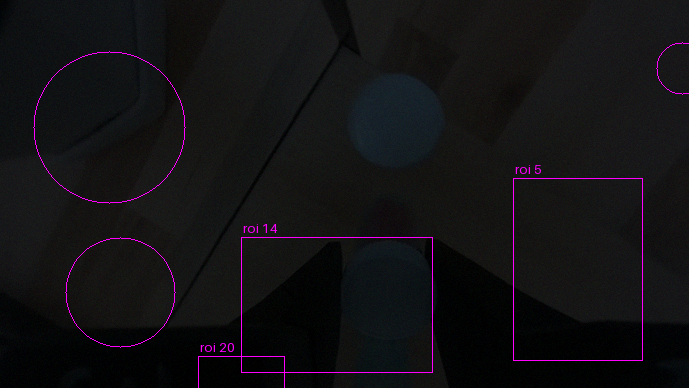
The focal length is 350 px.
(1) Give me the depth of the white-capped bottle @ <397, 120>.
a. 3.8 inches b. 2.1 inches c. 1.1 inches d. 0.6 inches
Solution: a.
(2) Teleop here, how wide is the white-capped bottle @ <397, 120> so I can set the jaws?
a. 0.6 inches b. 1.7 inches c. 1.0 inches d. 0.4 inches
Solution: c.
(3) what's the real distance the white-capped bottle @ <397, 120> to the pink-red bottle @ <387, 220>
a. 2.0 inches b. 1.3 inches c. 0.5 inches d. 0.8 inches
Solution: b.
